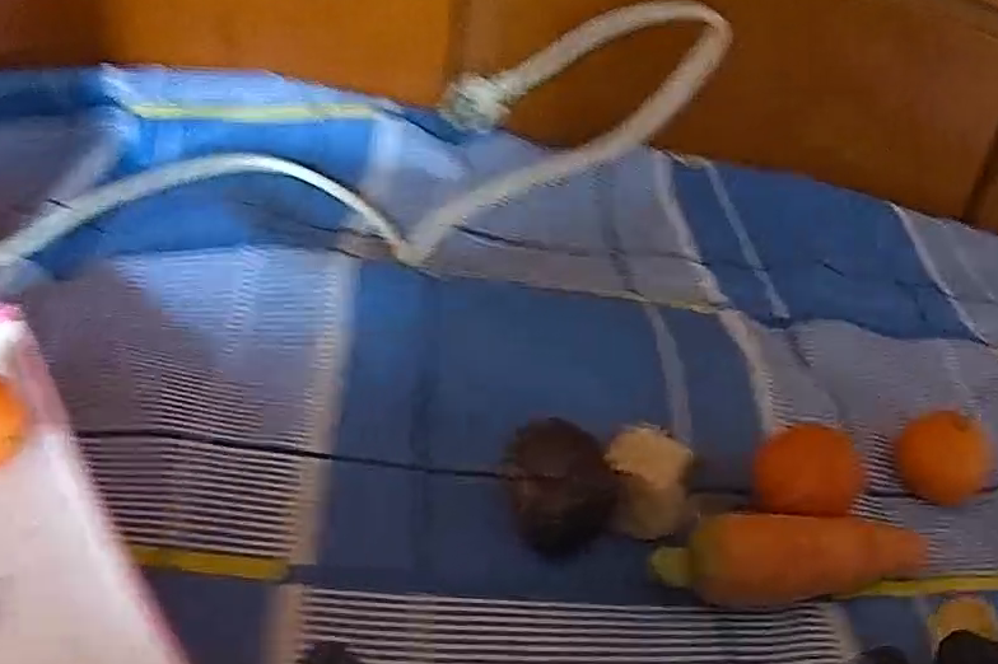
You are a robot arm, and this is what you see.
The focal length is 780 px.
**Question:** narrower than 4 cm, the carrot? Reply YES or NO.
**Answer:** YES

**Question:** Distance of the orange fruit seen at (803, 471) relative to the carrot seen at (740, 557)? Reply in plain English.
**Answer:** Between the carrot seen at (740, 557) and the orange fruit seen at (803, 471), the distance is 5 cm.

